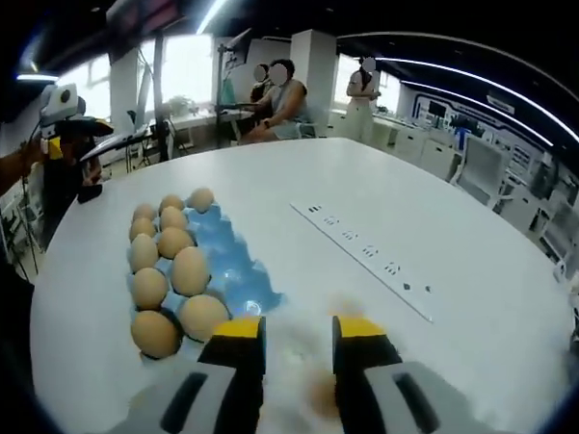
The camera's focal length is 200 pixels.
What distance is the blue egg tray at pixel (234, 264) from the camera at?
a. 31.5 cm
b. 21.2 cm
b.
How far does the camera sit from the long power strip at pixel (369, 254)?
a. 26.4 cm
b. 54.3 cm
a.
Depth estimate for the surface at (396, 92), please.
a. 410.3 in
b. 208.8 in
b.
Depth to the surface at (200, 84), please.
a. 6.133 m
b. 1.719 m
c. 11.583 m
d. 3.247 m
d.
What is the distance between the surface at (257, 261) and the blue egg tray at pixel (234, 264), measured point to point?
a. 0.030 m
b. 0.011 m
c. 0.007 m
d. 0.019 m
a.
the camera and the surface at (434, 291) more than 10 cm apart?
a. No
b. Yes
b.
